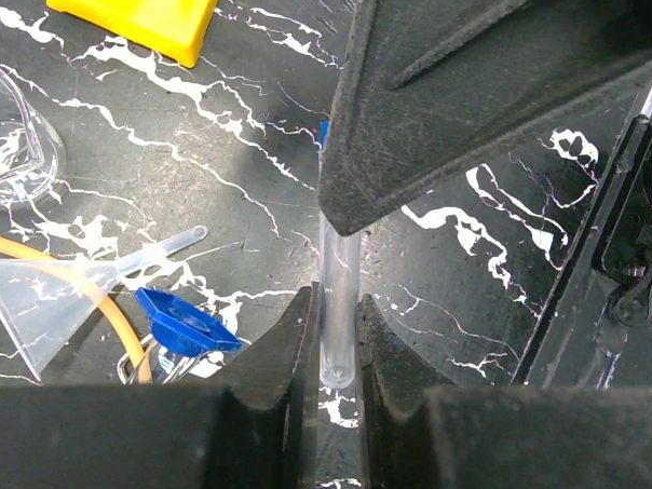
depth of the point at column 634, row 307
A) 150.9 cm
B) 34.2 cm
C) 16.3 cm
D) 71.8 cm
B)
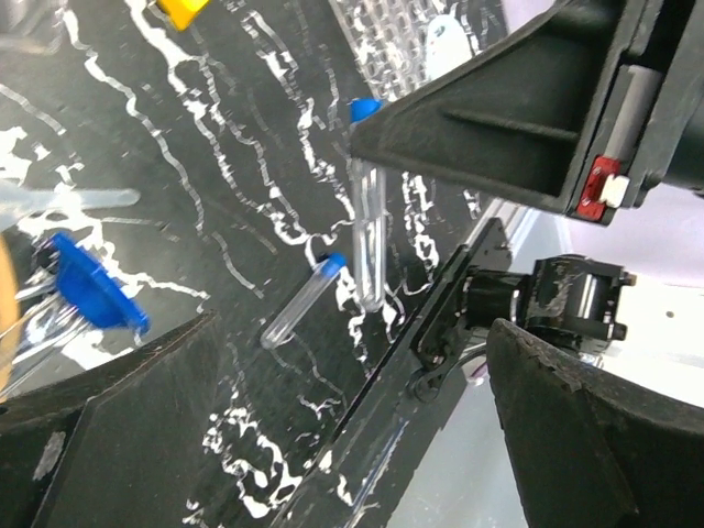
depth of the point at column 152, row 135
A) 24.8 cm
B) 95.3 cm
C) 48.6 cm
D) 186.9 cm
A)
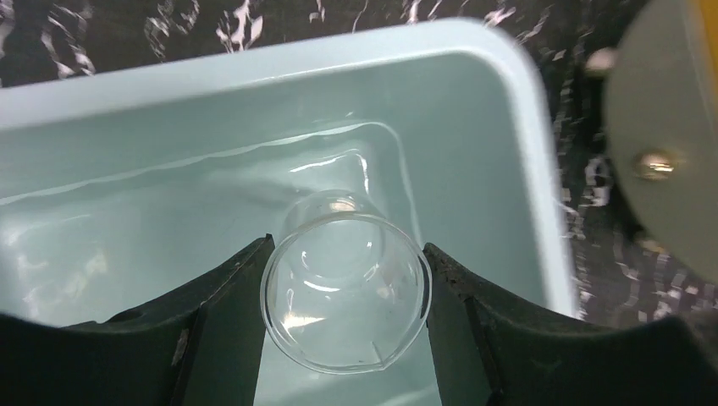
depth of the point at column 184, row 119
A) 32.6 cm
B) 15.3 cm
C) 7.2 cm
B)
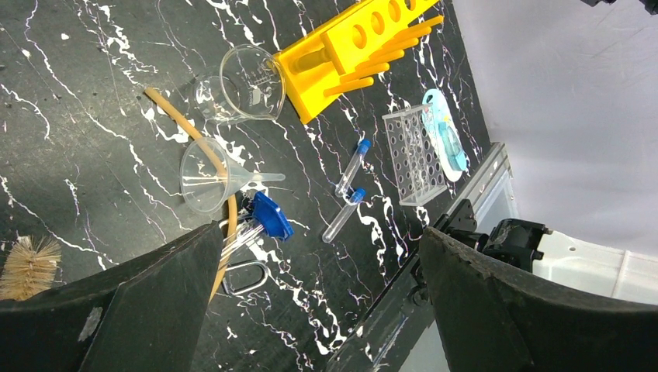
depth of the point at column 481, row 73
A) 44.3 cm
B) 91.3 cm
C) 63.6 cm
C)
